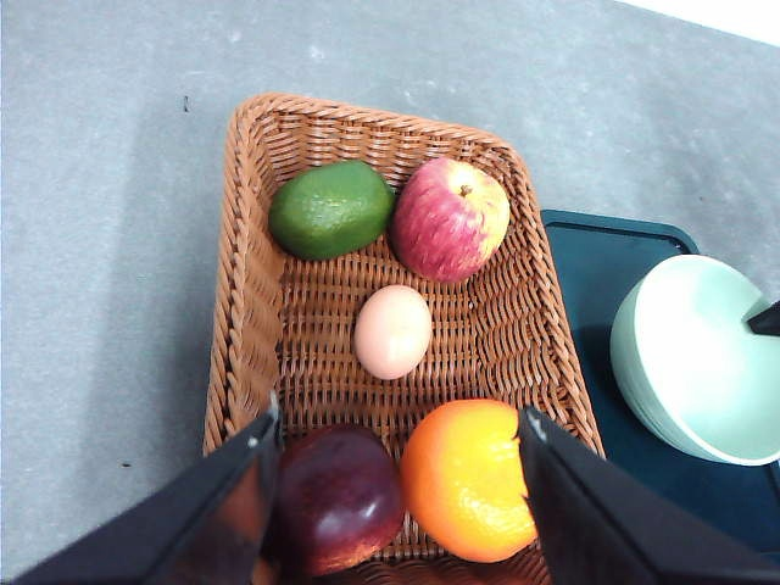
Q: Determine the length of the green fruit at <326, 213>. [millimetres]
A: ~77 millimetres.
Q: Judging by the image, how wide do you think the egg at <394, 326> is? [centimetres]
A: ~4.4 centimetres.
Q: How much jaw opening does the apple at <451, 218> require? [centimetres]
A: ~6.6 centimetres.
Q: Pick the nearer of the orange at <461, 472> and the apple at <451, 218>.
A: The orange.
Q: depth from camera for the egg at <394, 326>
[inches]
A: ~12.2 inches.
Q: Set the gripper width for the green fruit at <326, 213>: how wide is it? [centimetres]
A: ~5.2 centimetres.
